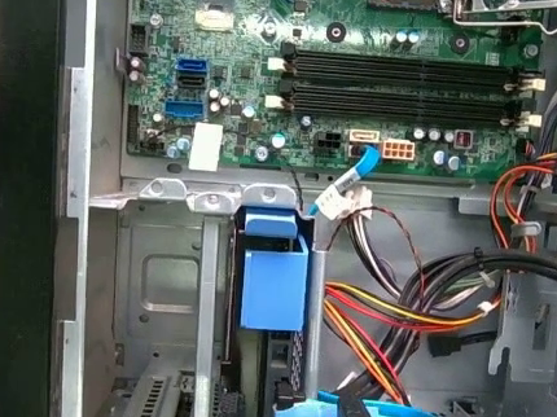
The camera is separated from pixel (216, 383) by 173 millimeters.
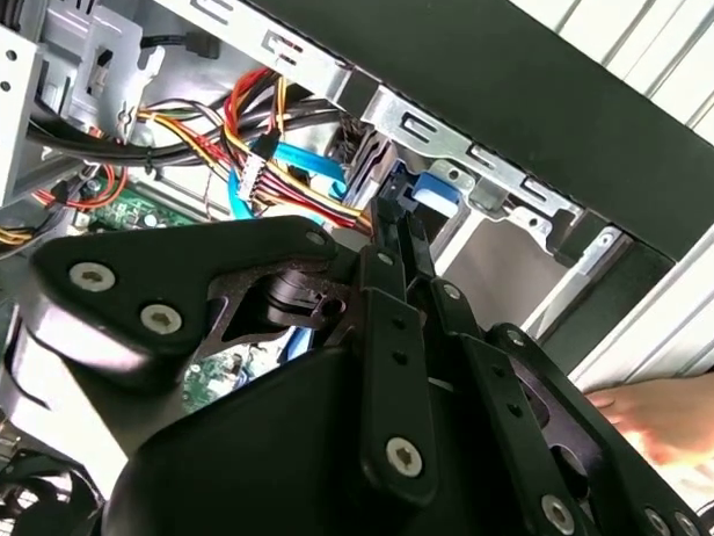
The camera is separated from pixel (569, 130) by 139 millimeters.
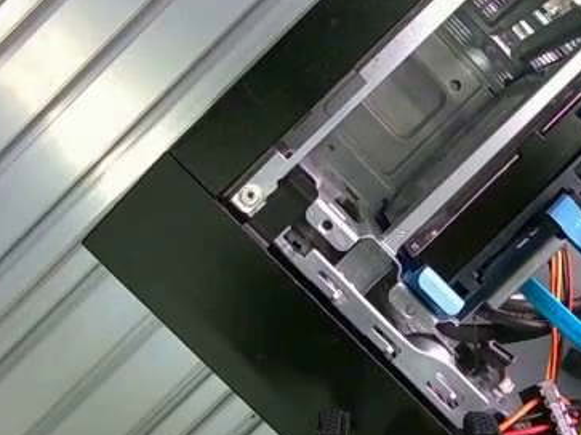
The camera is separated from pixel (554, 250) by 189 millimeters.
